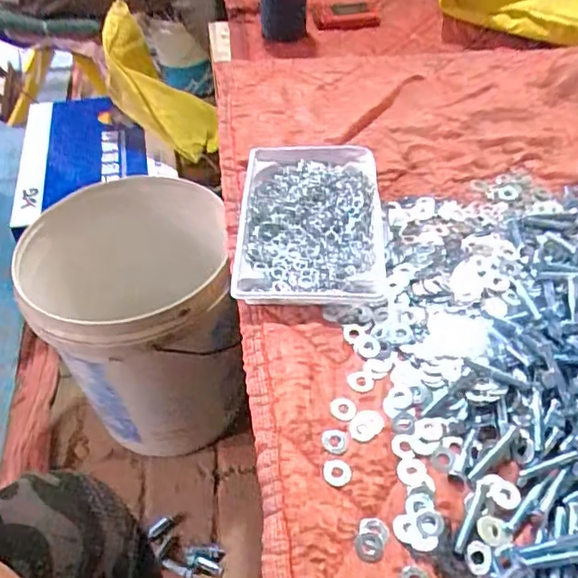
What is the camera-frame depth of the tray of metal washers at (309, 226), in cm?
65.7
